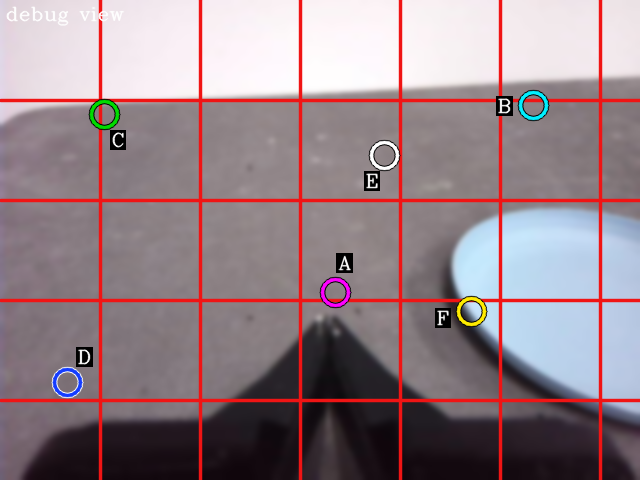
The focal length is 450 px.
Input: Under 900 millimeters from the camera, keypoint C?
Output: Yes.
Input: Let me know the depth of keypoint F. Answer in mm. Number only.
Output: 279
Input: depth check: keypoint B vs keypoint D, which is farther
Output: keypoint B
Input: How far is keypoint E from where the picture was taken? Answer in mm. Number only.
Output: 547
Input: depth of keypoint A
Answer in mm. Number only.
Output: 331
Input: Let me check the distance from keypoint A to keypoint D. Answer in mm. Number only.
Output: 176
